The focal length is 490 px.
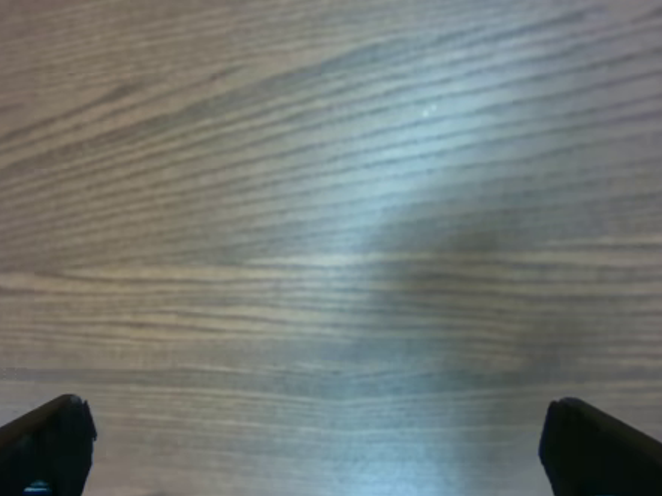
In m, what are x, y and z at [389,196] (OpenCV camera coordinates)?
(0.034, -0.030, 0.283)

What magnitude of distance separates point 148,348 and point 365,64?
23.3cm

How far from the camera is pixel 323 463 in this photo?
313 millimetres

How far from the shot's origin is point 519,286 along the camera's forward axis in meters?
0.273

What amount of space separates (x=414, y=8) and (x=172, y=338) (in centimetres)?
25.4

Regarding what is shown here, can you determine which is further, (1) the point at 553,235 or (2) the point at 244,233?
(2) the point at 244,233

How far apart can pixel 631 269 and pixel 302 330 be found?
187 mm

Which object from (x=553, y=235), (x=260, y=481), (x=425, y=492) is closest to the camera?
(x=553, y=235)

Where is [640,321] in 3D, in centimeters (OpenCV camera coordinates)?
(16.5, 4.0, 26.2)

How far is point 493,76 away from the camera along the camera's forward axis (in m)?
0.263

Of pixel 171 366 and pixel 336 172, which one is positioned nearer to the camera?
pixel 336 172

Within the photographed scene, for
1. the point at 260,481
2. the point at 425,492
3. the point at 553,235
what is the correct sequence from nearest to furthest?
the point at 553,235 → the point at 425,492 → the point at 260,481

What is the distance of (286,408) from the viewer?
0.313 m

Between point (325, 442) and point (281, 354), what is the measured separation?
0.063m

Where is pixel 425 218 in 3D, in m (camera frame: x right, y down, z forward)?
(0.054, -0.017, 0.280)

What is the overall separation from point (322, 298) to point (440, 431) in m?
0.107

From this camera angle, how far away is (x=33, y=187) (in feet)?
1.096

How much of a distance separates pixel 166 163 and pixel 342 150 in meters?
0.116

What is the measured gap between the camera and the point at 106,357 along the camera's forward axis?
0.338m

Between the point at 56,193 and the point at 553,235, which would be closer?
the point at 553,235

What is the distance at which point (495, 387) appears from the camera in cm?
28.3

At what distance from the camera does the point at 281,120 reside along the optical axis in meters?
0.291

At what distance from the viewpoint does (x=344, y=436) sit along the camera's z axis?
307 mm
